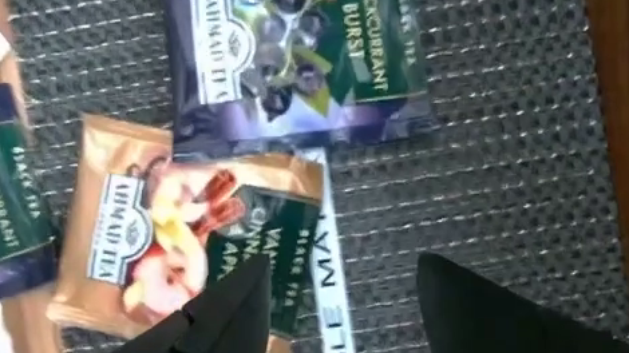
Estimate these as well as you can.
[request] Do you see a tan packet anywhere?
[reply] Yes.
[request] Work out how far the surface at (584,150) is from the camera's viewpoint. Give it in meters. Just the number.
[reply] 0.130
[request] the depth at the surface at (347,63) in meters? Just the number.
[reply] 0.130
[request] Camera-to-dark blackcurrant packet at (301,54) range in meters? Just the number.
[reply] 0.131
